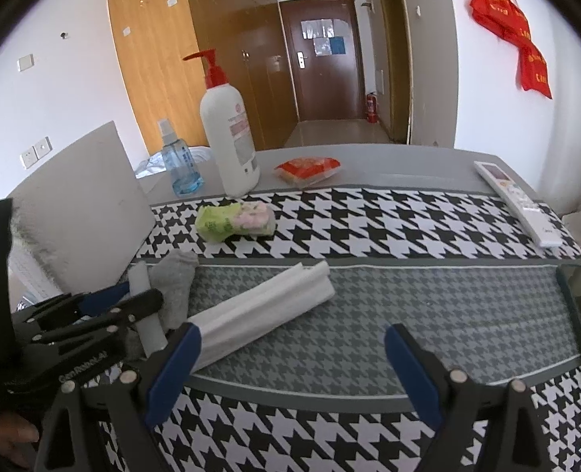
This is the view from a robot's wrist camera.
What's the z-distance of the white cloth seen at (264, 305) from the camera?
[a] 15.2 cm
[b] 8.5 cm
a

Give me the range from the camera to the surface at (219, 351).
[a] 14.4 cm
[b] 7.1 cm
a

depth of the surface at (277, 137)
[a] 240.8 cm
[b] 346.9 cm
a

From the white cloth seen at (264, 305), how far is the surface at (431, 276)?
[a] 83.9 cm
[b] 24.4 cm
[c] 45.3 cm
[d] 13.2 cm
d

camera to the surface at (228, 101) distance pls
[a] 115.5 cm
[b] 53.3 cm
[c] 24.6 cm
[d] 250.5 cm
c

